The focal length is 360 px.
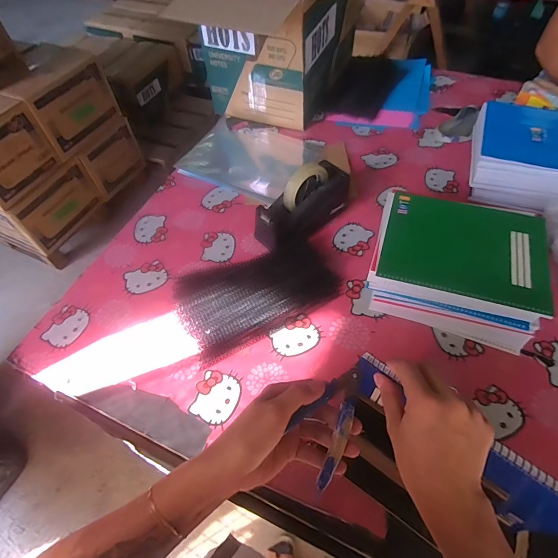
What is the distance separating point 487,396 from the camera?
0.557 metres

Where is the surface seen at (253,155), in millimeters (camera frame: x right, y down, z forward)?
(-72, -352, 1027)

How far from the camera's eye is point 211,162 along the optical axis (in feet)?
3.295

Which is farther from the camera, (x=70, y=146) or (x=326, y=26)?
(x=70, y=146)

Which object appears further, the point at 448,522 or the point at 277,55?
the point at 277,55

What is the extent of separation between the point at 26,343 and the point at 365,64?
1196mm

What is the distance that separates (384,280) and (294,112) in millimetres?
569

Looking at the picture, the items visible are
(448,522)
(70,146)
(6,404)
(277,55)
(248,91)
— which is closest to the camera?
(448,522)

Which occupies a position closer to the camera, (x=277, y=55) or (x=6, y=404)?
(x=277, y=55)

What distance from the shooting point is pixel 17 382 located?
1570 mm

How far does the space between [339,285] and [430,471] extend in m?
0.408

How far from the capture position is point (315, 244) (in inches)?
29.21

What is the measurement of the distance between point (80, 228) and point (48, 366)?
5.014ft

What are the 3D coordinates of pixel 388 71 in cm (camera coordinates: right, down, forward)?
(33.8, -64.3, 111.7)

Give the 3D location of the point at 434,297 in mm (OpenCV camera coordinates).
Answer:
(255, 30, 594)

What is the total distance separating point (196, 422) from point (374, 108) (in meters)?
0.890

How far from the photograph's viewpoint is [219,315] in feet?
2.066

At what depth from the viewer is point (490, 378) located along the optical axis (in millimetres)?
567

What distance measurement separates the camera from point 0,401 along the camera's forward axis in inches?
61.02

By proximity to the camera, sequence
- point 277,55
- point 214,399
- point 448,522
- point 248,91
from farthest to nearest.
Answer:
1. point 248,91
2. point 277,55
3. point 214,399
4. point 448,522

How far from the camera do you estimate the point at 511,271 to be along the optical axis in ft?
1.832

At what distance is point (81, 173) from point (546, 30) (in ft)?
6.294

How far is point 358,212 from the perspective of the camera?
0.788 metres
